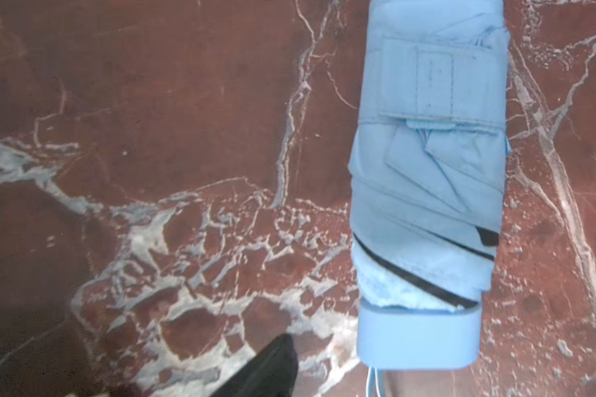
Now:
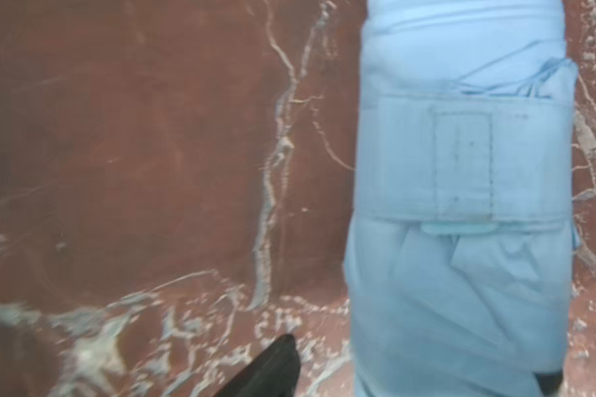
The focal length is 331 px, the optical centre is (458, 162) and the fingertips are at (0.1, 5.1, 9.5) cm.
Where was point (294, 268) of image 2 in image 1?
[307, 179]
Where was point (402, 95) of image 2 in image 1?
[397, 38]
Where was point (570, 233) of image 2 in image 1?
[503, 141]
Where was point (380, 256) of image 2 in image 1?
[378, 146]
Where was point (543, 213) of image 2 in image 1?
[484, 119]
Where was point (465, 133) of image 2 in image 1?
[436, 64]
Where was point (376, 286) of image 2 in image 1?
[374, 167]
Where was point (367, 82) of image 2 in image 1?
[373, 34]
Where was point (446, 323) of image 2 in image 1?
[420, 189]
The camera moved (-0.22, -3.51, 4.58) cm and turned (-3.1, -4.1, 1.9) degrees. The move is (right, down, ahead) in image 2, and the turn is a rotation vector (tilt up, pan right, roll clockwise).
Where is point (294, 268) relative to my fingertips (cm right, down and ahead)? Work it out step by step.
Same point in image 1: (307, 179)
Lens distortion: small
With the camera's turn undone = (307, 179) rotated by (3.1, 4.1, -1.9) degrees = (335, 165)
Disparity in y = 165 - 268 = -103 px
Pixels from centre = 165 - 162 = 3 px
Depth = (focal length × move down - pixels from centre × move ahead) / disparity = (331 × (-3.51) - 3 × 4.58) / (-103) = (-1161.81 - 13.74) / (-103) = -1175.55 / (-103) = 11.4 cm
Right of the camera ≈ -5.6 cm
Down from the camera ≈ 3.4 cm
Offset = (right, down, depth) - fingertips = (-5.6, 3.4, 11.4) - (0.1, 5.1, 9.5) = (-5.7, -1.7, 1.9) cm
Between the fingers? no
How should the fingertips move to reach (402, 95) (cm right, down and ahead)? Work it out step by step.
Same point in image 1: (397, 38)
Lens distortion: small, but non-square pixels can throw off triangulation
Depth by eye ≈ 8.0 cm
Right of the camera = (x - centre x) × depth / focal length = (402 - 458) × 8.0 / 331 = -1.4 cm
Down from the camera = (y - centre y) × depth / focal length = (95 - 162) × 8.0 / 331 = -1.6 cm
Offset = (right, down, depth) - fingertips = (-1.4, -1.6, 8.0) - (0.1, 5.1, 9.5) = (-1.5, -6.7, -1.5) cm
Between the fingers? no
